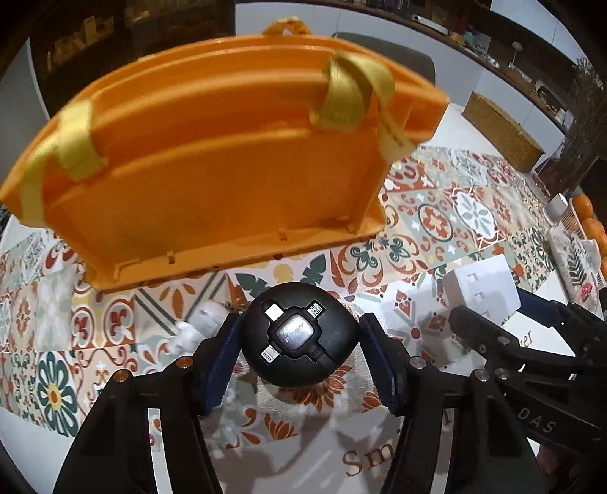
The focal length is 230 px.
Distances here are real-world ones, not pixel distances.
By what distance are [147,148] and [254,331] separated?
9.9cm

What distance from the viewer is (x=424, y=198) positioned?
25.4cm

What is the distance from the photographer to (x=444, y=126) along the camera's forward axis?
0.39 meters

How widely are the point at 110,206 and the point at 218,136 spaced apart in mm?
78

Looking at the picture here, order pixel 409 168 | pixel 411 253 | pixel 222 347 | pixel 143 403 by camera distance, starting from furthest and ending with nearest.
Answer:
pixel 409 168 → pixel 411 253 → pixel 222 347 → pixel 143 403

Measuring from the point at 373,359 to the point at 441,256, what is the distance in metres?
0.18

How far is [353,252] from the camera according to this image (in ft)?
0.67

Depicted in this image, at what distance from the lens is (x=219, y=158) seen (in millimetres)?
100

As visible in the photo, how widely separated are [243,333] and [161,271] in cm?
10.6

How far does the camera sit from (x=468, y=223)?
24.5 centimetres

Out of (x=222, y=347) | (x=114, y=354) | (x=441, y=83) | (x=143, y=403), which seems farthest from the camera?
(x=441, y=83)

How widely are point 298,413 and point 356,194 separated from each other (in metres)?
0.17

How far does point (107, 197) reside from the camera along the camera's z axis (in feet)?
0.30

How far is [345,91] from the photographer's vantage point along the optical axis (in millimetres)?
75

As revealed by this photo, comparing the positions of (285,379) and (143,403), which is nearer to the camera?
(143,403)

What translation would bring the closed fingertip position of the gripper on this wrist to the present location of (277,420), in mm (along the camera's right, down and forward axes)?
(-16, 79, 5)

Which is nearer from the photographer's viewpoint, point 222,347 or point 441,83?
point 222,347

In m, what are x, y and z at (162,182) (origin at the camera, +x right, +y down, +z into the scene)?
(-0.072, -0.040, 0.102)

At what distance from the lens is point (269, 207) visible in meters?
0.16

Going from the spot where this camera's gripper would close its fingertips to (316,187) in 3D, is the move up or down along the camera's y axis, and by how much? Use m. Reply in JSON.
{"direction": "up", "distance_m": 0.082}

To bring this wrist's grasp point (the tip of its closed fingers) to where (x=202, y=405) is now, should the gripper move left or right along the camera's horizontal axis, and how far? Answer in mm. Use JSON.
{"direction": "left", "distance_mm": 31}

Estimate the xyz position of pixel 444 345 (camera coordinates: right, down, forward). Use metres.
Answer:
(0.128, 0.077, 0.169)

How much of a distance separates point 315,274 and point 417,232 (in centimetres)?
12.3

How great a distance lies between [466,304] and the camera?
11.9 cm

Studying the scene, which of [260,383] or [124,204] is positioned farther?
[260,383]

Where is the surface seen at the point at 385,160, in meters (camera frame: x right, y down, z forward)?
(0.050, -0.058, 0.123)

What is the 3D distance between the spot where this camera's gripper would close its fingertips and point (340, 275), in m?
0.07
